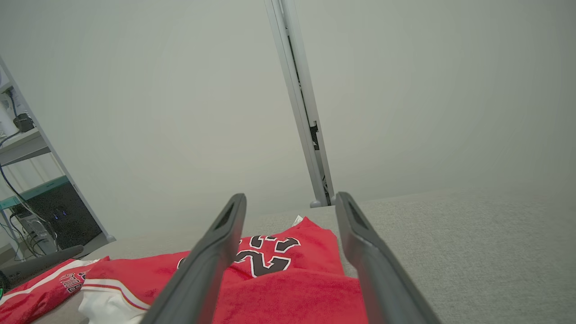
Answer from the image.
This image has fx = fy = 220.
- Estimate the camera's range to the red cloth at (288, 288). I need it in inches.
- 8.9 inches from the camera.
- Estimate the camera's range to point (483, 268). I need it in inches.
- 9.2 inches from the camera.
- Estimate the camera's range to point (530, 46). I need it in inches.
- 20.0 inches from the camera.
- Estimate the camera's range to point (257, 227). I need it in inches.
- 17.7 inches from the camera.
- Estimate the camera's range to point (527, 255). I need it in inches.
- 9.2 inches from the camera.
